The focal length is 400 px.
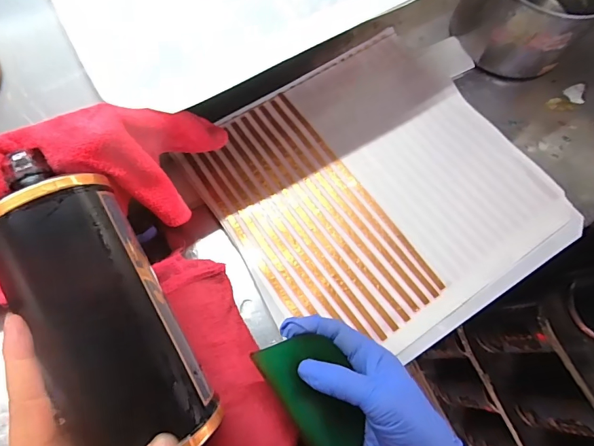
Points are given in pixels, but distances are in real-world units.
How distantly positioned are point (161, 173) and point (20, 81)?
0.401 ft

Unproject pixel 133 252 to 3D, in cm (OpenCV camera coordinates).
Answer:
(-9.7, 1.8, 22.5)

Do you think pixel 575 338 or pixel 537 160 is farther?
pixel 575 338

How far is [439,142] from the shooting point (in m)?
0.447

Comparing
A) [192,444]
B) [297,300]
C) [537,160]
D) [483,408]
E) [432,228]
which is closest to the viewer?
[192,444]

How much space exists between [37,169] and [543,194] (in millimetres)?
449

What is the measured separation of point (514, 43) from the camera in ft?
1.529

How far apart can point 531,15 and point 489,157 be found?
14.5 cm

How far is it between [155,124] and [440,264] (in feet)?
0.920

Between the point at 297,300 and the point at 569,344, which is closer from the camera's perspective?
the point at 297,300

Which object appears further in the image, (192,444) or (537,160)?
(537,160)

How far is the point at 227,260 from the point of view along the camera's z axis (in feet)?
1.195

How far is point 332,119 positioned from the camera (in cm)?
43.9

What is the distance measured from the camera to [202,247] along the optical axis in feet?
1.216

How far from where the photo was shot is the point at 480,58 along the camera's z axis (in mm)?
496

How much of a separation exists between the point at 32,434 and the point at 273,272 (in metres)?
0.217

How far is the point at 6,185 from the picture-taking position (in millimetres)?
222

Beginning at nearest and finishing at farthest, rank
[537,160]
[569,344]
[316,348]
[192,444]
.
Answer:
[192,444] < [316,348] < [537,160] < [569,344]

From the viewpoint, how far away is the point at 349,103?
0.446m

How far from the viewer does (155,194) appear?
0.279m

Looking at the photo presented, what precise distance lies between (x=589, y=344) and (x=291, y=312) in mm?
376

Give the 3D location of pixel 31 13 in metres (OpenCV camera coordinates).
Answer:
(-0.205, -0.161, 0.290)

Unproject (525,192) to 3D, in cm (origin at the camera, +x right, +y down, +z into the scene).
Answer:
(22.6, -3.0, 42.8)
